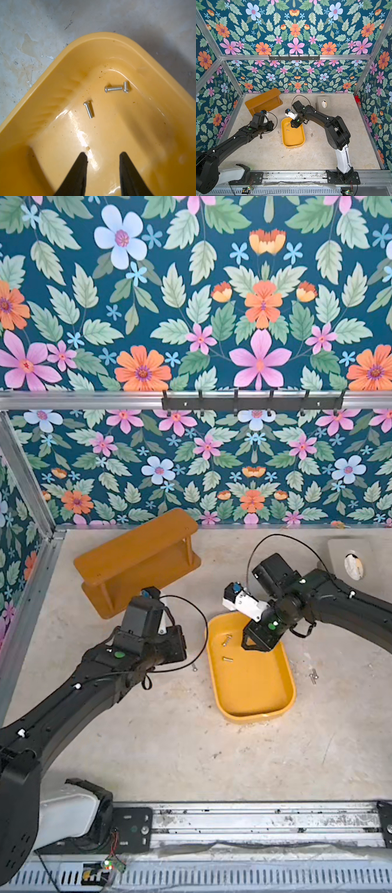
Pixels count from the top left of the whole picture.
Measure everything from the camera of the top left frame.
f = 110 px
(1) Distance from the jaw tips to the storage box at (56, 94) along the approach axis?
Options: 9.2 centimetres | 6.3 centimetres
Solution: 6.3 centimetres
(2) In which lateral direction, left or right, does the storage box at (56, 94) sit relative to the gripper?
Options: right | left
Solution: left
